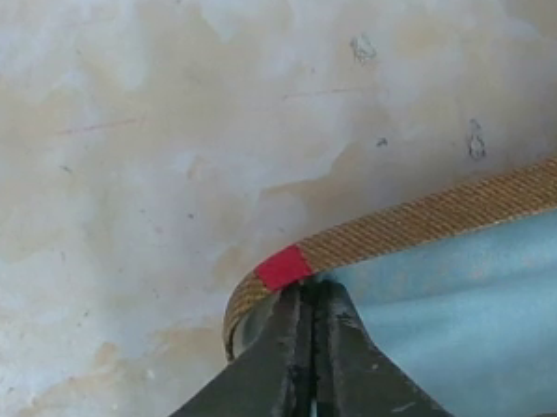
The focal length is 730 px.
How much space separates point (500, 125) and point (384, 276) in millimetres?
68

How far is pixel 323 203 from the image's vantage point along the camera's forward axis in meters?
0.19

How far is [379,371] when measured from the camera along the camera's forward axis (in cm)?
9.6

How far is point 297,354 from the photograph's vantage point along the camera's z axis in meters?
0.10

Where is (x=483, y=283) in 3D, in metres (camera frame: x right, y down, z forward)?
(0.043, 0.016, 0.151)

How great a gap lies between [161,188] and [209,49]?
0.125 ft

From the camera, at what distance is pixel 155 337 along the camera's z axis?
18.5 cm

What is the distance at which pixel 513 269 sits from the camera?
149 millimetres

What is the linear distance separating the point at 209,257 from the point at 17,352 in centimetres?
5.3

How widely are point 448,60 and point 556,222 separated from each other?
0.07m

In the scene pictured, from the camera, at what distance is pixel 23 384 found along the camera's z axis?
0.18 meters

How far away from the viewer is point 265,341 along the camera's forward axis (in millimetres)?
109

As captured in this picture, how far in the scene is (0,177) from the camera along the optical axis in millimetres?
186

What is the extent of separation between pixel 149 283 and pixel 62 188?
0.03 metres

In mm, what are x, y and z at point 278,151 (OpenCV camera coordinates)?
(0, -15, 188)

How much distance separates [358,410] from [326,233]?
0.06 m

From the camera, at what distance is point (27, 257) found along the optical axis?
0.607 ft

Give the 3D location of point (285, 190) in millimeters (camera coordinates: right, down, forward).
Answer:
(2, -5, 188)
